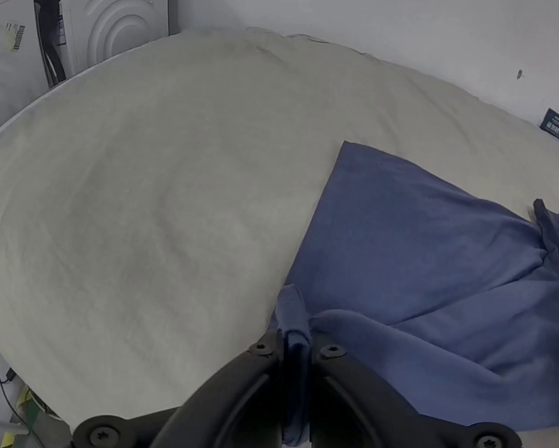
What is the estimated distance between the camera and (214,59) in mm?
543

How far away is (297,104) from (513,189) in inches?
15.74

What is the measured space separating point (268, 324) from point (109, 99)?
0.48 metres

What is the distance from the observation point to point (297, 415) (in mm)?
87

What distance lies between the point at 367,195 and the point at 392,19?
37.49 inches

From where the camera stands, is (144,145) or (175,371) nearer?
(175,371)

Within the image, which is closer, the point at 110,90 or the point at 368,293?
the point at 368,293

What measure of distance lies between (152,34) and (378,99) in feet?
3.40

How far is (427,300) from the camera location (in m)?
0.19

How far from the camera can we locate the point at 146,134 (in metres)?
0.32

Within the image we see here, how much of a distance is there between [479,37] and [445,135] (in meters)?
0.75

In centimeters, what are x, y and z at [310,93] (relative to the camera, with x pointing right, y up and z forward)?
(5.2, 23.4, 43.6)

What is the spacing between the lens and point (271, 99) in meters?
0.41

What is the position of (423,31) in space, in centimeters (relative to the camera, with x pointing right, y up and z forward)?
(53.7, 74.3, 73.3)

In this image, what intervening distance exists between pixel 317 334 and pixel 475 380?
15.2cm

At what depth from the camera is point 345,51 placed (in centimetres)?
77.4

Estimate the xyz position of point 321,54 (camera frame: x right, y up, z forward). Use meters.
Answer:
(0.118, 0.510, 0.682)

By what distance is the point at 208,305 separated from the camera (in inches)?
7.40

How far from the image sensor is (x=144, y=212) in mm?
237

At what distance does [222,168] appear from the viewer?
285mm

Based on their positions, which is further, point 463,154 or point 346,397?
point 463,154

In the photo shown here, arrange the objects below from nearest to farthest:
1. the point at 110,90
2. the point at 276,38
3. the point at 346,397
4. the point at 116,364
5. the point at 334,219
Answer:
1. the point at 346,397
2. the point at 116,364
3. the point at 334,219
4. the point at 110,90
5. the point at 276,38

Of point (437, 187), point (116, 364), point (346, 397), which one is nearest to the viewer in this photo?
point (346, 397)
